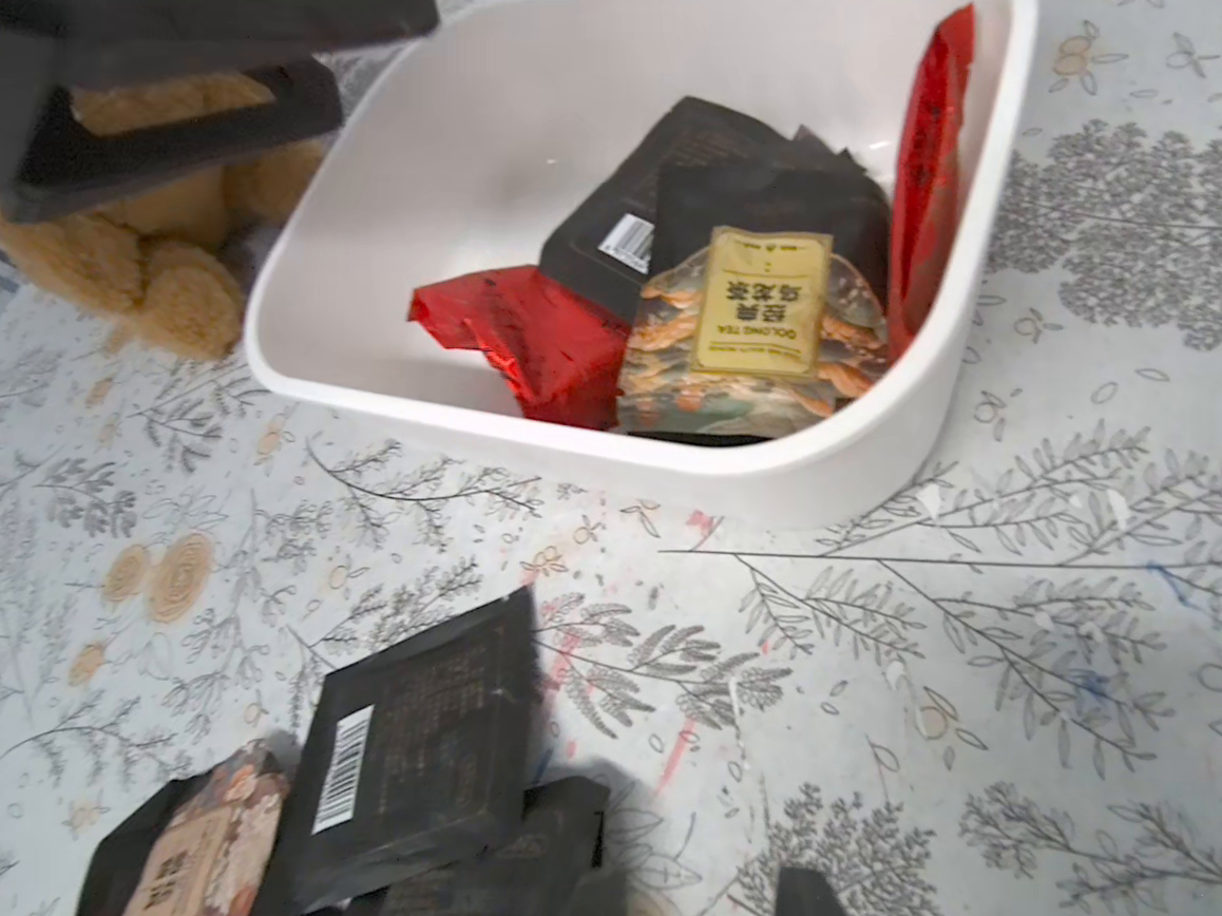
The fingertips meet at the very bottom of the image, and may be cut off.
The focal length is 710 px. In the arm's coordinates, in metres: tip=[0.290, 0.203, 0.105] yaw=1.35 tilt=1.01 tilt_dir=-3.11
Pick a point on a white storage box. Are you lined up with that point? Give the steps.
White storage box: at (789, 31)
Where the gripper would land if it went straight down: (843, 914)
Offset right in the image ≈ 0.015 m (measured in the arm's xy plane; from this camera angle, the point appears left of the landing spot)
Offset up in the image ≈ 0.237 m
Image right, in the arm's axes = (cos(yaw), sin(yaw)) = (cos(1.35), sin(1.35)) = (0.219, 0.976)
Image up, in the arm's axes = (-sin(yaw), cos(yaw)) = (-0.976, 0.219)
Move = offset right * image right + offset up * image up = 0.015 * (0.219, 0.976) + 0.237 * (-0.976, 0.219) = (-0.228, 0.067) m
Goal = tip + move = (0.290, 0.203) + (-0.228, 0.067) = (0.062, 0.270) m
Length of the move = sqrt((-0.228)^2 + 0.067^2) = 0.238 m
Lined up (within 0.02 m)? 0.238 >= 0.02, so no
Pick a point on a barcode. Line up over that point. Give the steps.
Barcode: at (346, 760)
Where the gripper would land if it went straight down: (843, 914)
Offset right in the image ≈ -0.153 m
Offset up in the image ≈ 0.038 m
Image right, in the arm's axes = (cos(yaw), sin(yaw)) = (cos(1.35), sin(1.35)) = (0.219, 0.976)
Image up, in the arm's axes = (-sin(yaw), cos(yaw)) = (-0.976, 0.219)
Move = offset right * image right + offset up * image up = -0.153 * (0.219, 0.976) + 0.038 * (-0.976, 0.219) = (-0.071, -0.141) m
Goal = tip + move = (0.290, 0.203) + (-0.071, -0.141) = (0.219, 0.062) m
Length of the move = sqrt((-0.071)^2 + (-0.141)^2) = 0.158 m
Lined up to begin with (within 0.02 m)? 0.158 >= 0.02, so no
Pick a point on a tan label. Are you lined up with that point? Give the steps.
Tan label: at (768, 272)
Where the gripper would land if it went straight down: (843, 914)
Offset right in the image ≈ -0.001 m
Offset up in the image ≈ 0.162 m
Image right, in the arm's axes = (cos(yaw), sin(yaw)) = (cos(1.35), sin(1.35)) = (0.219, 0.976)
Image up, in the arm's axes = (-sin(yaw), cos(yaw)) = (-0.976, 0.219)
Move = offset right * image right + offset up * image up = -0.001 * (0.219, 0.976) + 0.162 * (-0.976, 0.219) = (-0.158, 0.035) m
Goal = tip + move = (0.290, 0.203) + (-0.158, 0.035) = (0.132, 0.238) m
Length of the move = sqrt((-0.158)^2 + 0.035^2) = 0.162 m
Lined up (within 0.02 m)? 0.162 >= 0.02, so no
